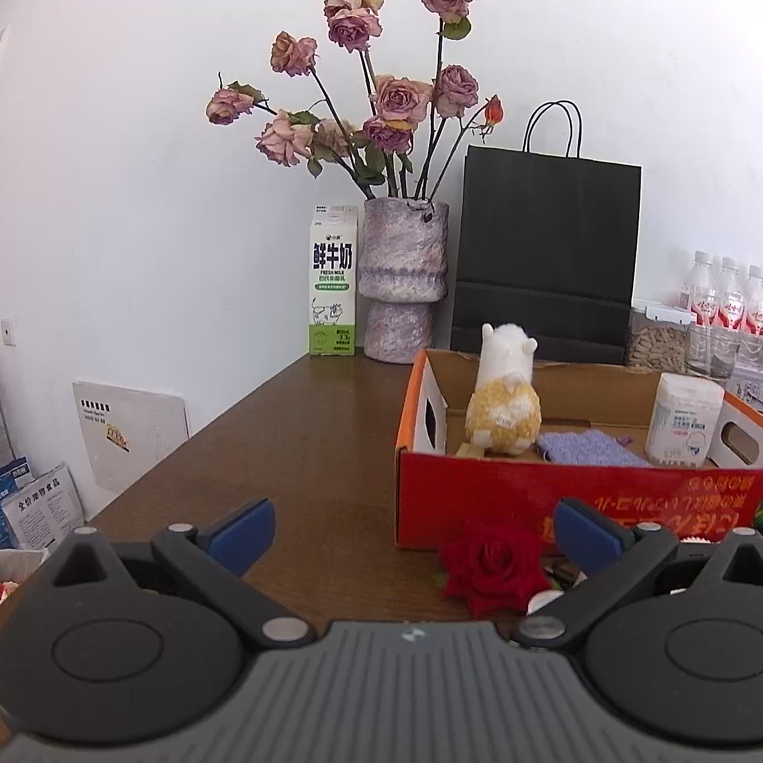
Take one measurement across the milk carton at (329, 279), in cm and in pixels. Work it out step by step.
Actual span ≈ 6.9 cm
Opposite edges: (310, 279), (355, 280)
Span in the image = √((355 - 310)² + (280 - 279)²) = 45 px
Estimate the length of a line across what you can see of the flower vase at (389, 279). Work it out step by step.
Actual span ≈ 12.5 cm
Opposite edges: (358, 279), (444, 281)
Span in the image = √((444 - 358)² + (281 - 279)²) = 86 px
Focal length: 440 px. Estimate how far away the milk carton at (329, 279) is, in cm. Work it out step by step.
Distance from the camera = focal length × actual span / span in the image = 440 × 6.9 / 45 = 67.5 cm
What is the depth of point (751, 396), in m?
0.535
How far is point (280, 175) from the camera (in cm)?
67.9
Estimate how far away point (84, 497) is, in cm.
106.3
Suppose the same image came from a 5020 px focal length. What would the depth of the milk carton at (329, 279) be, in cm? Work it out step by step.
Distance from the camera = focal length × actual span / span in the image = 5020 × 6.9 / 45 = 769.7 cm
